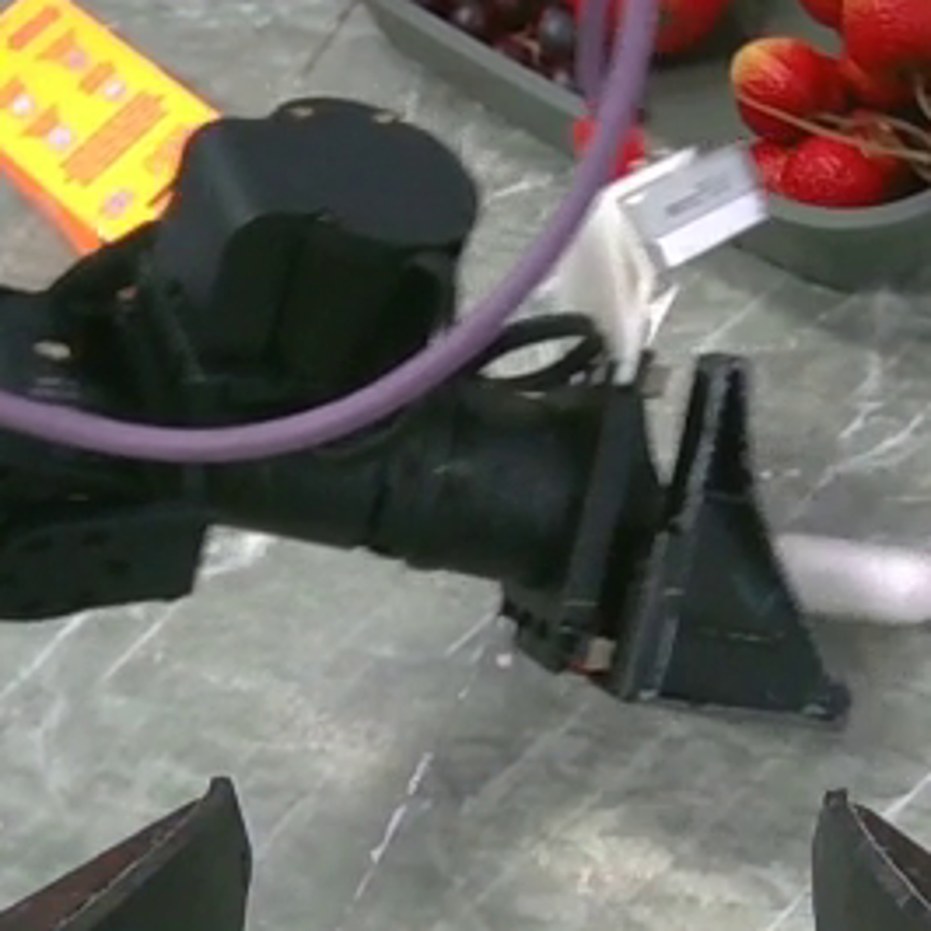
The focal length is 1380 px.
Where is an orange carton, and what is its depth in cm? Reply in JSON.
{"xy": [82, 124], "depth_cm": 57.5}
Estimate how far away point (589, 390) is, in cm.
40.1
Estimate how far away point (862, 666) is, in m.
0.486
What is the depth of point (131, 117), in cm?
57.0
